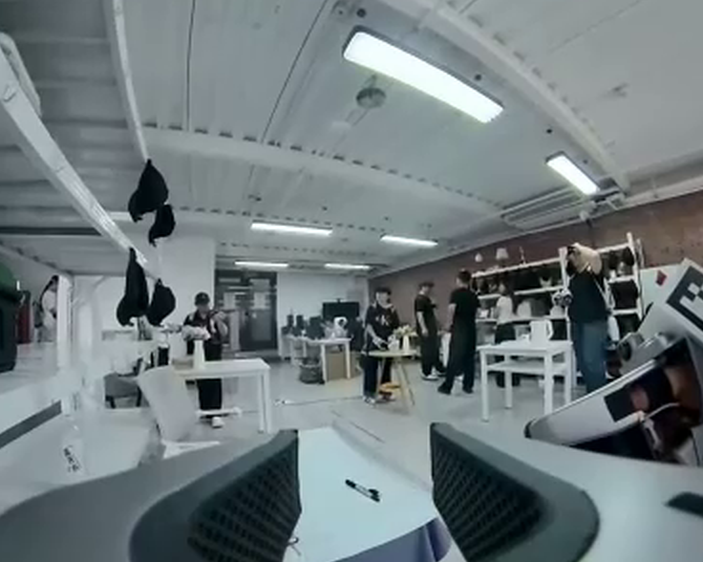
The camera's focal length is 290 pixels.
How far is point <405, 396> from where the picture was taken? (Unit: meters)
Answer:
3.658 meters
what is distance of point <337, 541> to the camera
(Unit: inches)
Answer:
19.3 inches
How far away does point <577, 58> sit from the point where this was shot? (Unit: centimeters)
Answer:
143.7 centimeters
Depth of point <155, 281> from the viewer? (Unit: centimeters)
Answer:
161.7 centimeters
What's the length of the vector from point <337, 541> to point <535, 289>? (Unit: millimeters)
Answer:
4448 millimeters
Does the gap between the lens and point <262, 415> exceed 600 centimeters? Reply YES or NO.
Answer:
NO
